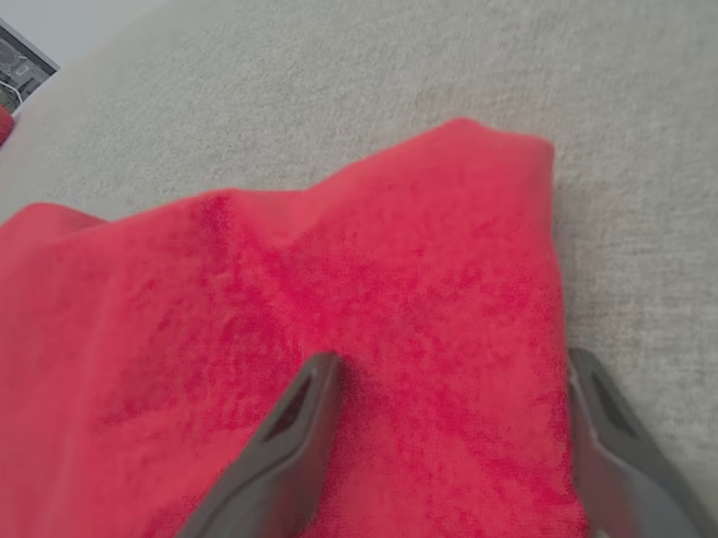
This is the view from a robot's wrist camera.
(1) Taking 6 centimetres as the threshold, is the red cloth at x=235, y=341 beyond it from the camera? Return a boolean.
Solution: True
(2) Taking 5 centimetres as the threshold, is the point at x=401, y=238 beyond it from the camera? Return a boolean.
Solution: True
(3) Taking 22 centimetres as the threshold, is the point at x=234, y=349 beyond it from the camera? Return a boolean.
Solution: False
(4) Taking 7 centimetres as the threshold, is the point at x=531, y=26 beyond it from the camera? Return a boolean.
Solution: True
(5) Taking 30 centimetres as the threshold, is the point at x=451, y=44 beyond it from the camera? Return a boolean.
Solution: False
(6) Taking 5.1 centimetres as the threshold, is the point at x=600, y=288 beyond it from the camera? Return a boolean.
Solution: True
